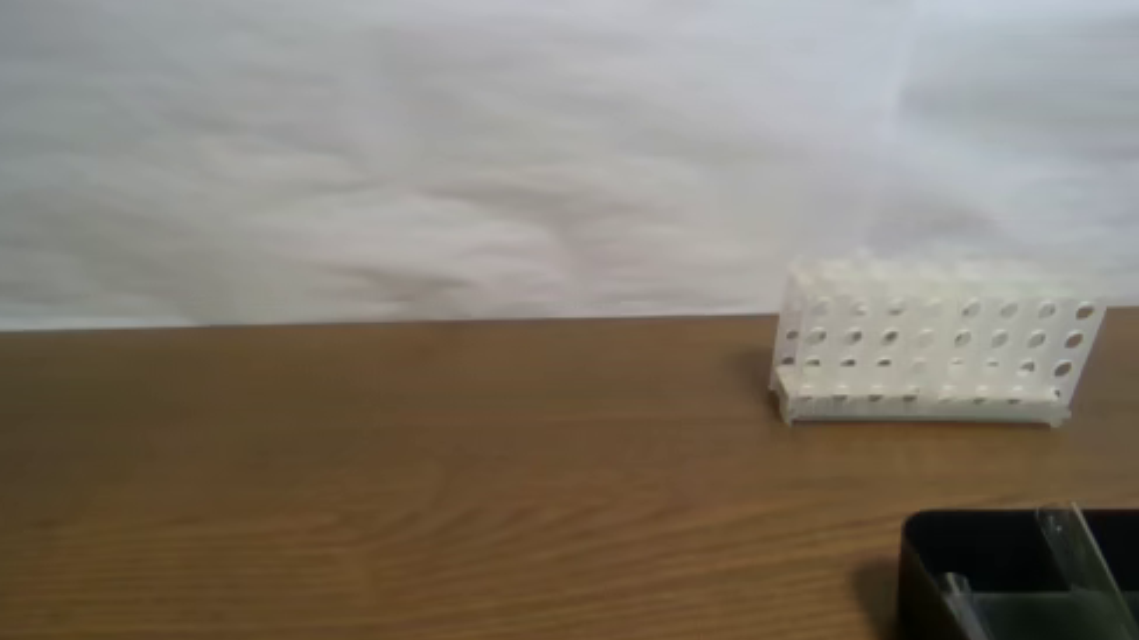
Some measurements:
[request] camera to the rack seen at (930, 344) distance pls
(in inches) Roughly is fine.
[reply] Approximately 18 in
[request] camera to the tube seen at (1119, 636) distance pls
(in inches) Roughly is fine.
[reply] Approximately 13 in
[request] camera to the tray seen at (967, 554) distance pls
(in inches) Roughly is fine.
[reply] Approximately 13 in
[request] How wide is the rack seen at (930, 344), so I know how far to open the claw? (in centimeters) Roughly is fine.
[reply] Approximately 10 cm
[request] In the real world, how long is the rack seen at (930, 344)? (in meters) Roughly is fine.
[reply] Approximately 0.19 m
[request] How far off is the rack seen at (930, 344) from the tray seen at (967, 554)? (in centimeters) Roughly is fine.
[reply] Approximately 17 cm
